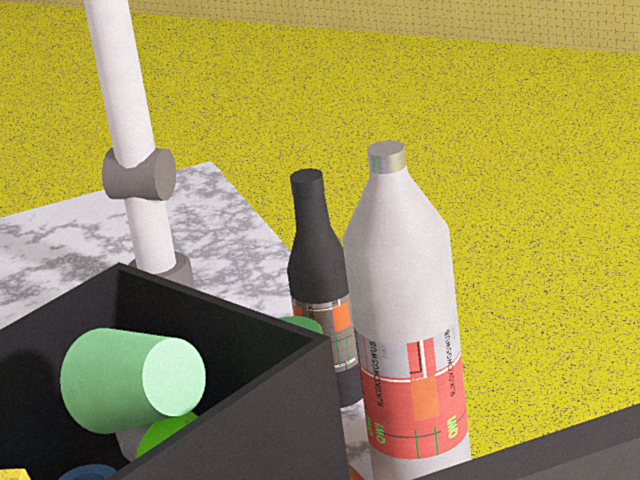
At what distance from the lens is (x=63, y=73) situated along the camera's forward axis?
4.655 metres

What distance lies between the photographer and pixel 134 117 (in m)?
1.702

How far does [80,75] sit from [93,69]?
0.048 m

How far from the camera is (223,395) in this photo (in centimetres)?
147.3

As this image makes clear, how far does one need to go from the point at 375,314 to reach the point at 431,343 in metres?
0.053

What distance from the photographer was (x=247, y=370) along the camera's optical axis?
143.1 centimetres

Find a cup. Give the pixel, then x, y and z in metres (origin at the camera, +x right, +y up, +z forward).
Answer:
(129, 379), at (-0.149, -0.109, 1.296)

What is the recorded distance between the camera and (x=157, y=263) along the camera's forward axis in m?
1.779

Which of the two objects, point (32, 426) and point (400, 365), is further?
point (32, 426)

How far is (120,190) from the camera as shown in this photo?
5.703ft

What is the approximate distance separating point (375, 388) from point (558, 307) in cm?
183.5

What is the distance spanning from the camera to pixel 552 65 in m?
4.268

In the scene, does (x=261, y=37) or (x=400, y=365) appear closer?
(x=400, y=365)

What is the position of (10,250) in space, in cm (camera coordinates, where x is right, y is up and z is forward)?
(-36.5, -1.2, 195.8)

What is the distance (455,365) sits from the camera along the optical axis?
1395mm

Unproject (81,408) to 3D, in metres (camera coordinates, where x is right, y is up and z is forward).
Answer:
(-0.192, -0.136, 1.340)

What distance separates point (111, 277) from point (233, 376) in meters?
0.149

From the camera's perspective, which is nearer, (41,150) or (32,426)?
(32,426)
